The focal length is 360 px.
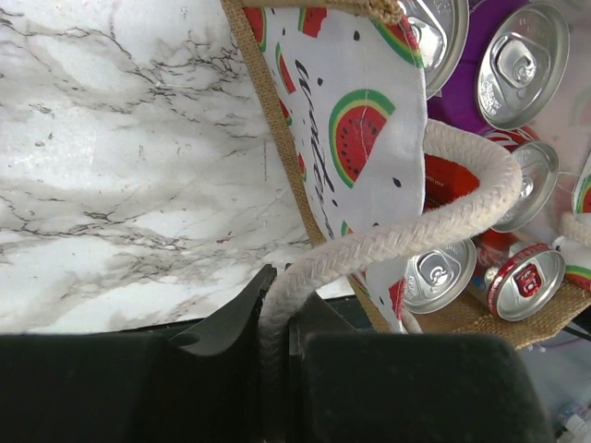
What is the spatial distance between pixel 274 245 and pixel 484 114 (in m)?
0.184

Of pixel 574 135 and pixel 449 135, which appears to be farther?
pixel 574 135

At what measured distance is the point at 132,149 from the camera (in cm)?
22.8

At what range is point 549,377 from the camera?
2.099ft

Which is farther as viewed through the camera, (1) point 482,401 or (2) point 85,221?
(2) point 85,221

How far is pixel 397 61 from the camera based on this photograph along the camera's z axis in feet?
0.330

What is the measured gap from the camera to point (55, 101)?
202mm

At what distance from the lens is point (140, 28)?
20.0 cm

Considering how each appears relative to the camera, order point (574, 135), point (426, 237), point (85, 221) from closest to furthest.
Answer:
point (426, 237) → point (574, 135) → point (85, 221)

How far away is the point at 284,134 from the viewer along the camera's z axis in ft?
0.831

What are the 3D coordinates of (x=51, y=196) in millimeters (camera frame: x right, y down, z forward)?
(-154, -19, 223)

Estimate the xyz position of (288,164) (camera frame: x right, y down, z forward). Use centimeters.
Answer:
(-0.8, -4.5, 26.6)

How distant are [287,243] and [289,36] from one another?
0.572 ft

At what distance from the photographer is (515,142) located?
0.619 ft

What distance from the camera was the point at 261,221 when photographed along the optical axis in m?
0.285

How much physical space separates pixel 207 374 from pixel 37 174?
0.754 ft

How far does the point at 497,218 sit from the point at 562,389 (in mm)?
827

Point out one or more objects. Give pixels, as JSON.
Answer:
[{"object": "white rope handle", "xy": [443, 222]}]
